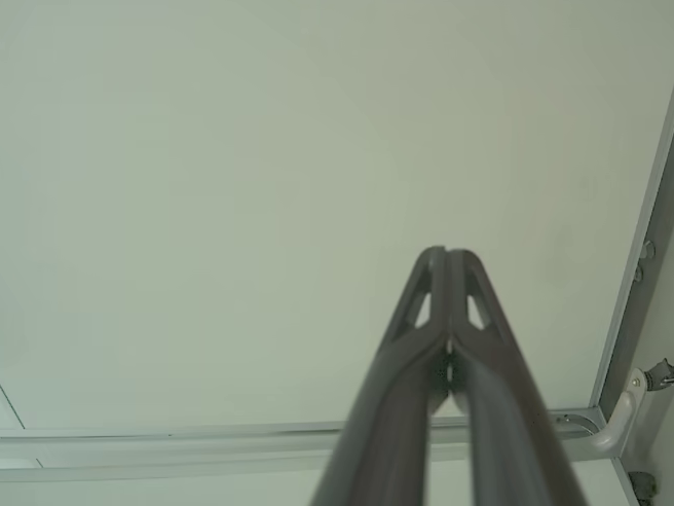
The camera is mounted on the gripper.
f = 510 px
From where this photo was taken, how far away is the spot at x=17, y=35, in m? Roughly 0.713 meters
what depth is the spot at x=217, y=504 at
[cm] Roughly 91.0 centimeters
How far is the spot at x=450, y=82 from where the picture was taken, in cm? Roughly 68.2 centimeters
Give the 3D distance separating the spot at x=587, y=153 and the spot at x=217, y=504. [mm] Roughly 833 millimeters
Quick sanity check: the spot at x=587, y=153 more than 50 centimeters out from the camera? Yes
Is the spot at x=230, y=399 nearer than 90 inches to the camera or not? Yes
